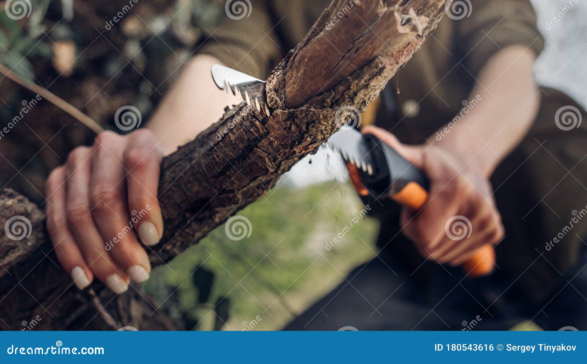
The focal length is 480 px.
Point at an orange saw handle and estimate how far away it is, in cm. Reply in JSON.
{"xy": [412, 196], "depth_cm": 43.5}
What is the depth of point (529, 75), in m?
0.445
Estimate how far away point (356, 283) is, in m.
0.463
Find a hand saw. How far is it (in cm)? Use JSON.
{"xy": [360, 161], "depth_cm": 43.1}
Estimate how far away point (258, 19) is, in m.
0.447
